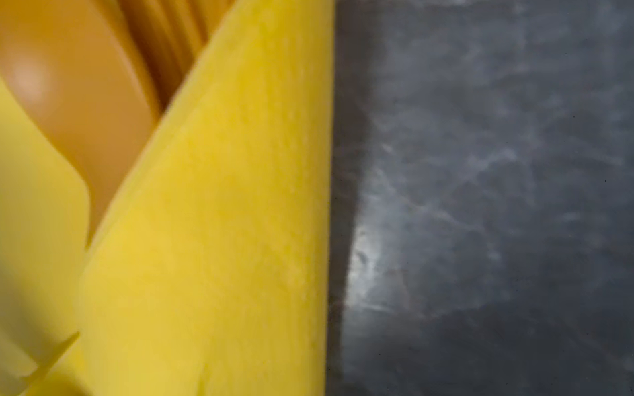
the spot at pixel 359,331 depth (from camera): 8 cm.
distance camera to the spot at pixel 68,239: 10 cm.
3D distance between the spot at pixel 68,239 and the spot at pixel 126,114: 5 cm.
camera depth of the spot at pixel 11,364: 13 cm.
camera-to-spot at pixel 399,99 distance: 7 cm.
